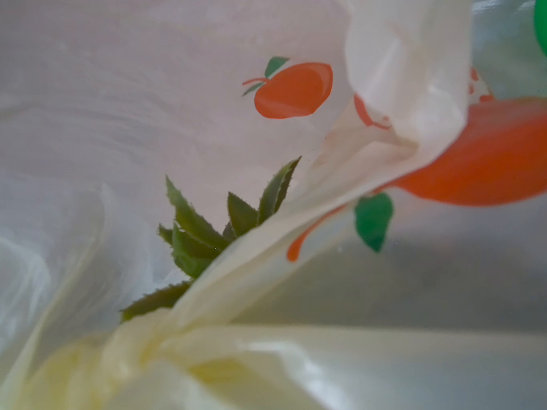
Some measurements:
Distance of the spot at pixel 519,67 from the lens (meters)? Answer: 0.226 meters
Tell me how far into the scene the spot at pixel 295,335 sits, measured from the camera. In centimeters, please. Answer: 7.3 centimeters
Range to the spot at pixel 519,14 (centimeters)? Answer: 23.5 centimeters
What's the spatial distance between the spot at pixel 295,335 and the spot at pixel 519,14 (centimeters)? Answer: 34.7 centimeters
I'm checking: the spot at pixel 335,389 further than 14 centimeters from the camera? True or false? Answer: false
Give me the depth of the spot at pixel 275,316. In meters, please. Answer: 0.092 meters
